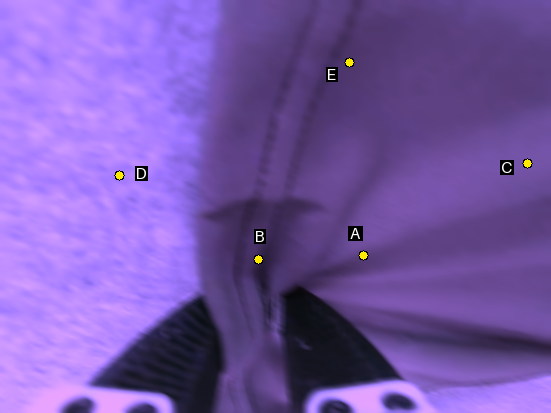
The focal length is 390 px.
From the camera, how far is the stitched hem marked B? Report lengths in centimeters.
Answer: 10.1 centimetres
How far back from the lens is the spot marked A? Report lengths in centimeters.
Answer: 10.7 centimetres
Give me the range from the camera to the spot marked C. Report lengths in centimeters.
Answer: 8.9 centimetres
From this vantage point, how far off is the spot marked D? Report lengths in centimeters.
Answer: 7.9 centimetres
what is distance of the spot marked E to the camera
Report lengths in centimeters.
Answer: 6.8 centimetres
